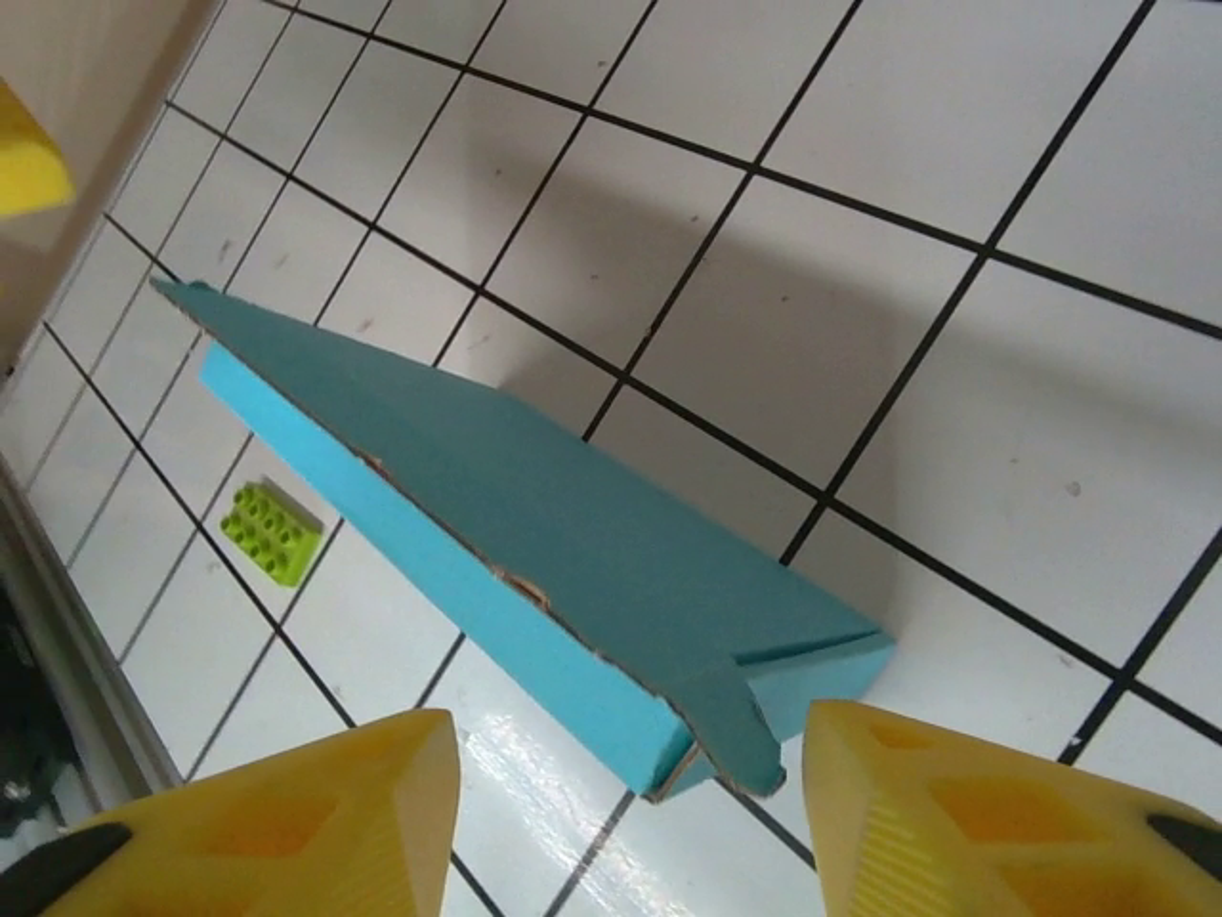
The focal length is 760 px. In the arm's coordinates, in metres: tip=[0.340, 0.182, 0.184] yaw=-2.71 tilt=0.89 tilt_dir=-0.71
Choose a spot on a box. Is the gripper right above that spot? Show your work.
Box: pixel (535, 516)
Where the gripper would land: (716, 737)
Gap right in the image ≈ -0.051 m
Gap up in the image ≈ 0.049 m
Image right, in the arm's axes = (cos(yaw), sin(yaw)) = (cos(-2.71), sin(-2.71)) = (-0.908, -0.418)
Image up, in the arm's axes = (-sin(yaw), cos(yaw)) = (0.418, -0.908)
Move = gap right × image right + gap up × image up = -0.051 × (-0.908, -0.418) + 0.049 × (0.418, -0.908) = (0.067, -0.023) m
Target = tip + move = (0.340, 0.182) + (0.067, -0.023) = (0.407, 0.159) m
Distance to move = √(0.067² + (-0.023)²) = 0.071 m
Lined up (within 0.02 m)? 0.071 ≥ 0.02, so no
